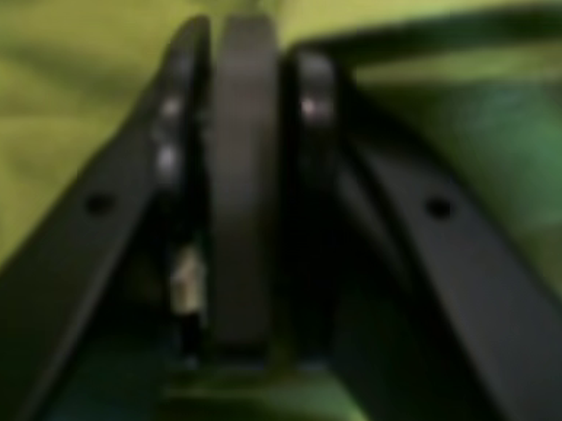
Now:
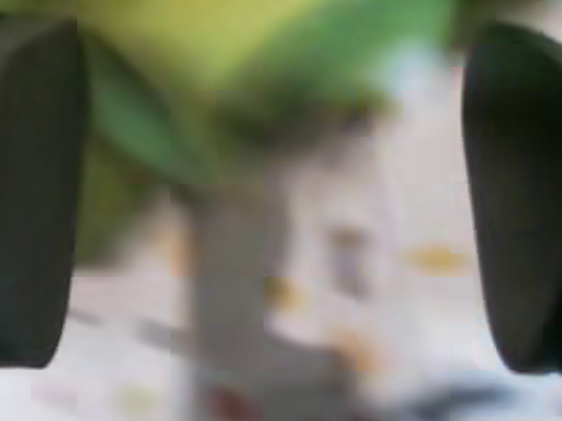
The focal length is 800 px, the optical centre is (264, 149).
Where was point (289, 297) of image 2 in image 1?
out of view
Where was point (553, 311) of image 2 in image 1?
on the gripper
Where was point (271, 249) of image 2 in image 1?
out of view
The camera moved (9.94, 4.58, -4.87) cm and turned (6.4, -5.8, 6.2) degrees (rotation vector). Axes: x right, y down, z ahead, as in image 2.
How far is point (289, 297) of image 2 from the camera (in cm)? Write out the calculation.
Match in image 1: out of view, so can't triangulate
Estimated depth: about 16.4 cm
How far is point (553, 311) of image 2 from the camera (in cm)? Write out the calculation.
Match in image 1: it moves with the camera, so can't triangulate
Estimated depth: about 8.5 cm
